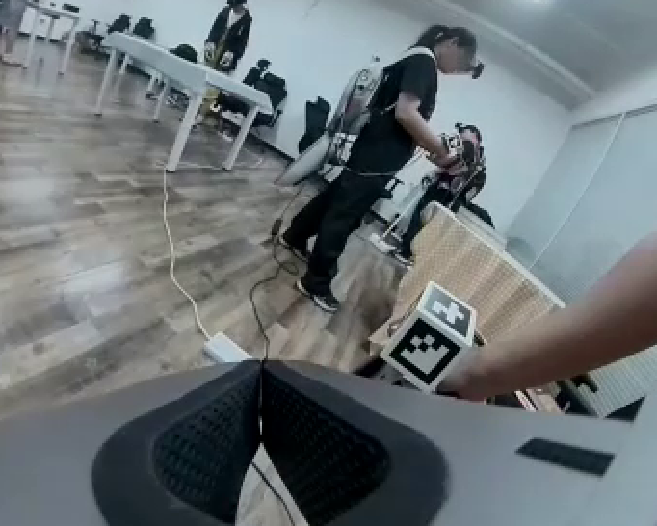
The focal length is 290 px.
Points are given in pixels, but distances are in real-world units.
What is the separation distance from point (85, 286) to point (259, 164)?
9.247 feet

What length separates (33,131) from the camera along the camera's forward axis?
3.656 ft

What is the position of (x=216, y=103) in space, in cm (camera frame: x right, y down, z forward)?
(-167.0, -249.8, 386.7)

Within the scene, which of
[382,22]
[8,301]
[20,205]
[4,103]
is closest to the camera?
[8,301]

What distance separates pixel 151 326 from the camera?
0.853 metres

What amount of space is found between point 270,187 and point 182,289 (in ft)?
6.334

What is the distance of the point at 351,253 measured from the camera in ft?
8.410

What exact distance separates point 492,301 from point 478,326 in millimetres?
116

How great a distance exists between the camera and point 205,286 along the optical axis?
1173 mm

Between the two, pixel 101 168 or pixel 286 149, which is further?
pixel 286 149

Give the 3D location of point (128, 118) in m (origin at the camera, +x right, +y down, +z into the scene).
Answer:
(-1.938, -1.412, 2.193)

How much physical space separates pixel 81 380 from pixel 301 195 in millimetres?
2816

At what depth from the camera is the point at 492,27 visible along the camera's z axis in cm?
269.9

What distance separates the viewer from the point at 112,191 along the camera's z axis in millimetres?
1233

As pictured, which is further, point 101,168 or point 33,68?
point 33,68

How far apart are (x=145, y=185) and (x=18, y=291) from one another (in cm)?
107.4

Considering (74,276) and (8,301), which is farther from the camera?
(74,276)

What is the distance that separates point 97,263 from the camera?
2.866 ft

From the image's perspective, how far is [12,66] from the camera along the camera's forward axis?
1.544m

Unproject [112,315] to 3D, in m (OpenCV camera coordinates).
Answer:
(-0.681, 0.194, 0.781)

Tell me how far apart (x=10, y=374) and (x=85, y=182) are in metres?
1.123

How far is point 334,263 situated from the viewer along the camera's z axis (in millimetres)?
1569

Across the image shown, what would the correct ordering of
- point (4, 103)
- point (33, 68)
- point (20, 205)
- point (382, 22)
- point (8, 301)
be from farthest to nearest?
point (382, 22)
point (33, 68)
point (4, 103)
point (20, 205)
point (8, 301)
